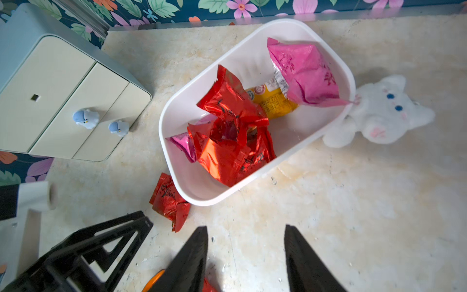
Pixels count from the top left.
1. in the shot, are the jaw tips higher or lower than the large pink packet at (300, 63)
In the shot, the jaw tips appear lower than the large pink packet at (300, 63).
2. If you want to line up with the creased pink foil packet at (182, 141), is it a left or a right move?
Left!
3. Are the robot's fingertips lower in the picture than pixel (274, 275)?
No.
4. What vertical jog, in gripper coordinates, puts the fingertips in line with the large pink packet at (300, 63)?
You'd move 8.0 cm up.
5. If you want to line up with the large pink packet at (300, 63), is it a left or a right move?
Right!
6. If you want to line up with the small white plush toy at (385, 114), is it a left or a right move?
Right!
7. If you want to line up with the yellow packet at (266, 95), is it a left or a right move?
Right!
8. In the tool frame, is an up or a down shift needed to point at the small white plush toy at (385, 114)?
It's up.
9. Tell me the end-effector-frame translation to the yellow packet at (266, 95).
Move 3.5 cm right, 4.4 cm up and 15.7 cm forward.
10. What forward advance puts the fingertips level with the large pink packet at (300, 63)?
Around 13.9 cm forward.
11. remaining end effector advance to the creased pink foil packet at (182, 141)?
About 14.2 cm.
